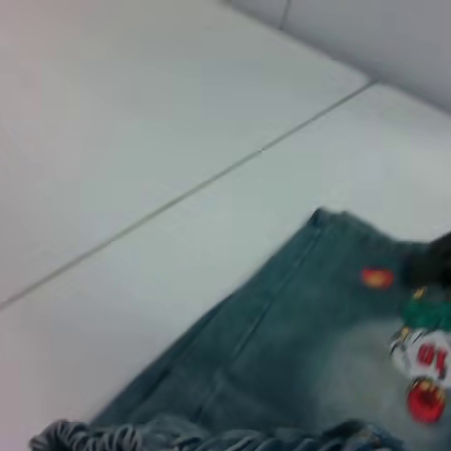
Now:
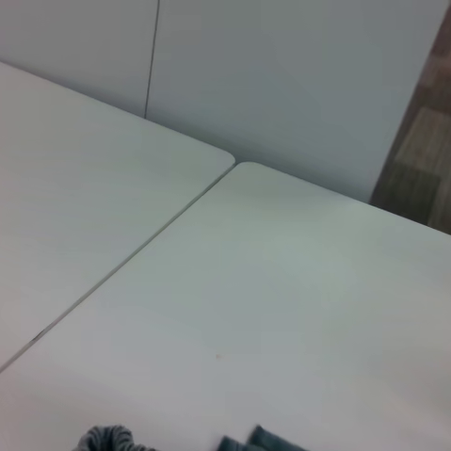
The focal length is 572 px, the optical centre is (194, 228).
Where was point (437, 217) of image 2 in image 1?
out of view
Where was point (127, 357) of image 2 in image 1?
[252, 220]
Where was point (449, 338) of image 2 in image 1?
out of view
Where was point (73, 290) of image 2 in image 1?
[206, 159]
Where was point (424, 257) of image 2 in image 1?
out of view
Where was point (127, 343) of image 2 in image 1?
[253, 209]
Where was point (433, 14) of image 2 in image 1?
out of view
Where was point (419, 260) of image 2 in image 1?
out of view
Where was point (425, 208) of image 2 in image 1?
out of view
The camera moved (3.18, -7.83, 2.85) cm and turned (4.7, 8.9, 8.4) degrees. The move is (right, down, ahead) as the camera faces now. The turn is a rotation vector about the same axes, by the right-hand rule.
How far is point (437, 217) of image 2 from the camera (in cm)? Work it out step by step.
In image 1: out of view, so can't triangulate
Depth by eye ≈ 198.2 cm
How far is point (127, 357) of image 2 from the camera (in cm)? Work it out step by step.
In image 1: (252, 220)
Lens distortion: small
With the camera's turn undone = (252, 220) rotated by (-4.7, -8.9, -8.4) degrees = (165, 265)
Shift in y = 265 − 357 = -92 px
Pixels from centre = 265 − 228 = 37 px
Depth = (focal length × move down − pixels from centre × move ahead) / shift = (572 × (-7.83) − 37 × 2.85) / (-92) = (-4478.76 − 105.45) / (-92) = -4584.21 / (-92) = 49.8 cm
